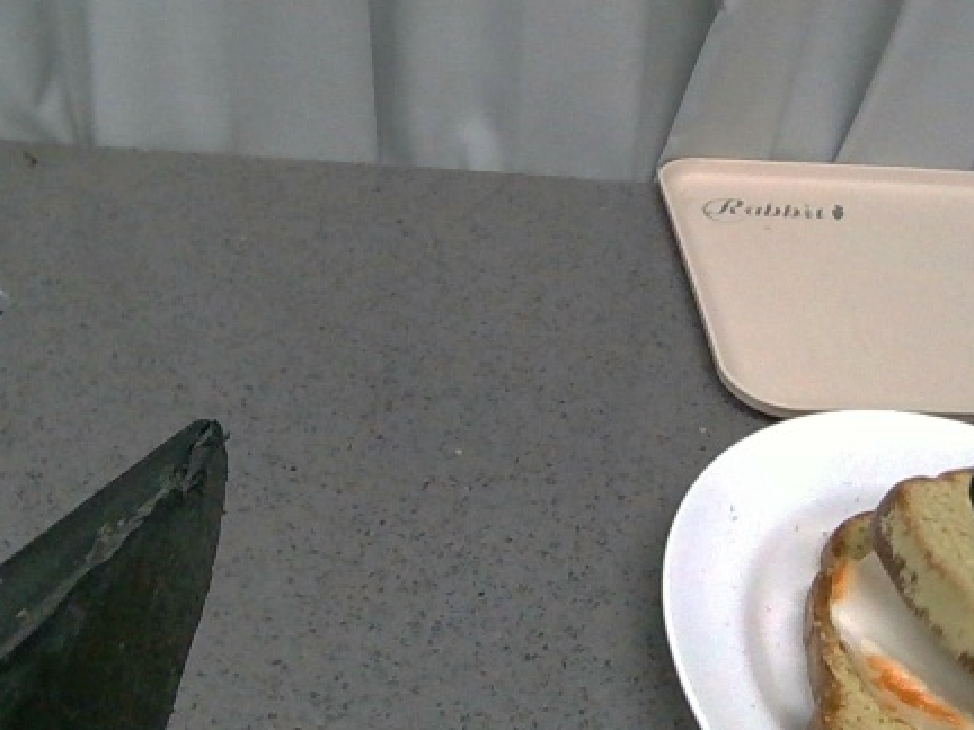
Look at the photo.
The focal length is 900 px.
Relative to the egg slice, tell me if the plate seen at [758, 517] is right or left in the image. left
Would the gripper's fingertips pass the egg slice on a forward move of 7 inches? yep
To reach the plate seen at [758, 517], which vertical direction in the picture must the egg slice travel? up
